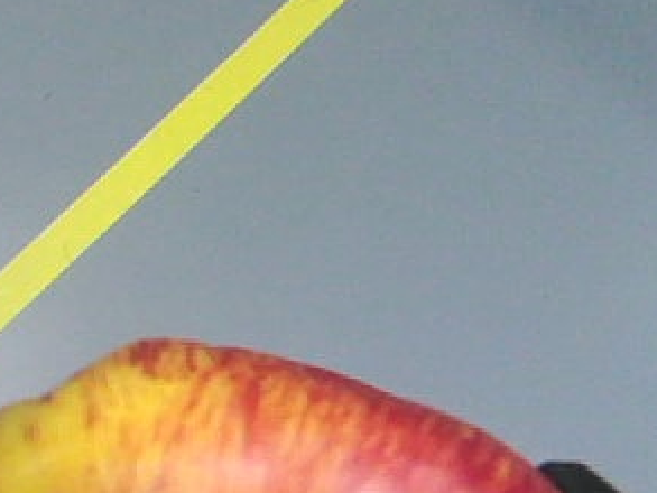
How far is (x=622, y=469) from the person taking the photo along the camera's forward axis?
1.15m

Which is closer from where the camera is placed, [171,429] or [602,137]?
[171,429]

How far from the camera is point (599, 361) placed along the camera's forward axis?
46.99 inches

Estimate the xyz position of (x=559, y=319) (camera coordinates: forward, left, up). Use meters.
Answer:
(1.216, -0.250, -0.079)

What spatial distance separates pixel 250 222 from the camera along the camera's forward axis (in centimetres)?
128.6

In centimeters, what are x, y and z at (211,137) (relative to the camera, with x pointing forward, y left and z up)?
(133.9, 14.0, 13.3)

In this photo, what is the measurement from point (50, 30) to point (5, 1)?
0.265 ft

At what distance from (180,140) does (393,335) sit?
361 mm

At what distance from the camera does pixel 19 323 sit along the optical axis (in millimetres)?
1245

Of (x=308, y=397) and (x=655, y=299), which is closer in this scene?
(x=308, y=397)

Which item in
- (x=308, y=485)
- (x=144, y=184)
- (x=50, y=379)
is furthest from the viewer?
(x=144, y=184)

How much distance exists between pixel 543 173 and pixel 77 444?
123.1 centimetres

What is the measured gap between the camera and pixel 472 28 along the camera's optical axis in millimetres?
1385

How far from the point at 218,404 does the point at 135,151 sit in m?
1.26

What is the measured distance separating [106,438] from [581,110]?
1.28m

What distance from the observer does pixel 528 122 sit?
4.338 feet

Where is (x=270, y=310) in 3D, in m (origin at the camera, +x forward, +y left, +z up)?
(1.238, 0.064, -0.072)

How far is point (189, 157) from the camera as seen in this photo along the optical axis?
1.33 m

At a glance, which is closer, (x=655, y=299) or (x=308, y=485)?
(x=308, y=485)

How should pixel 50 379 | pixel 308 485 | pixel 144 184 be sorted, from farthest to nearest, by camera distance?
pixel 144 184 > pixel 50 379 > pixel 308 485

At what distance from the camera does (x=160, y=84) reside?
137.1 centimetres

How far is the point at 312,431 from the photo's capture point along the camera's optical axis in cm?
9.9

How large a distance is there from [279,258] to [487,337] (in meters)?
0.25
